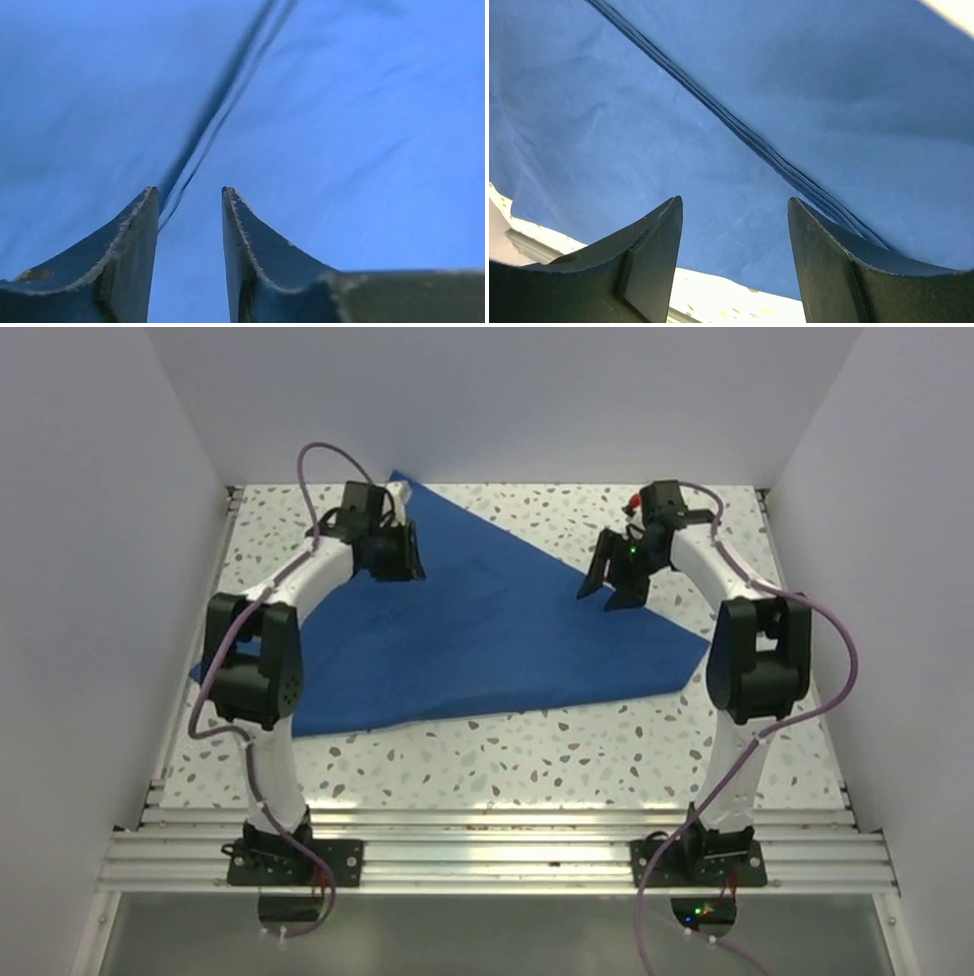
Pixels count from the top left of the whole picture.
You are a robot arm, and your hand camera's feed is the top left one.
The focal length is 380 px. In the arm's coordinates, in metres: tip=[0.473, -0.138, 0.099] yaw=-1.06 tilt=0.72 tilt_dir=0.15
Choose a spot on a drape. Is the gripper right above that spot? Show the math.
Drape: pixel (42, 38)
Going straight down, the gripper lands at: (157, 148)
Gap right in the picture ≈ -0.058 m
Gap up in the picture ≈ 0.061 m
Picture right, in the arm's axes = (cos(yaw), sin(yaw)) = (cos(-1.06), sin(-1.06)) = (0.489, -0.872)
Picture up, in the arm's axes = (-sin(yaw), cos(yaw)) = (0.872, 0.489)
Move = gap right × picture right + gap up × picture up = -0.058 × (0.489, -0.872) + 0.061 × (0.872, 0.489) = (0.025, 0.080) m
Target = tip + move = (0.473, -0.138) + (0.025, 0.080) = (0.498, -0.058) m
Distance to move = √(0.025² + 0.080²) = 0.084 m
Lined up (within 0.02 m)? 0.084 ≥ 0.02, so no
